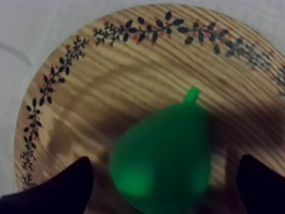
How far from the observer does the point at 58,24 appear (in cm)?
22.5

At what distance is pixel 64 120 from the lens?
8.54 inches

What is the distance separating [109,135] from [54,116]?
67 millimetres

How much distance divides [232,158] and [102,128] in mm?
121

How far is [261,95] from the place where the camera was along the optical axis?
6.34 inches

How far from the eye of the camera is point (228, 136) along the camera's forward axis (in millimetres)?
174

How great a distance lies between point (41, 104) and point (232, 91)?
0.193 meters

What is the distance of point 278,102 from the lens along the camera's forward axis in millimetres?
156

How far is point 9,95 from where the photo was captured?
0.250 meters

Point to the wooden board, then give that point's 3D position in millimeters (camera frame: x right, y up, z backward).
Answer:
(140, 74), at (-2, 29, -194)

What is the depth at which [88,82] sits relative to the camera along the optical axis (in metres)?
0.208

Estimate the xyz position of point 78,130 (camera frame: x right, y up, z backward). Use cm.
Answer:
(-6.4, -2.3, -21.3)

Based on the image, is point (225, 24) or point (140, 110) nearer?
point (225, 24)

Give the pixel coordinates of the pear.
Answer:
[160, 157]

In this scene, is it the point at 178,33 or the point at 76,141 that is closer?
the point at 178,33

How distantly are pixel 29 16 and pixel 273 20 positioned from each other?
0.915ft

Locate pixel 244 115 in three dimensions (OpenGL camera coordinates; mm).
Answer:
(84, -7, -168)

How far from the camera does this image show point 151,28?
0.188 meters
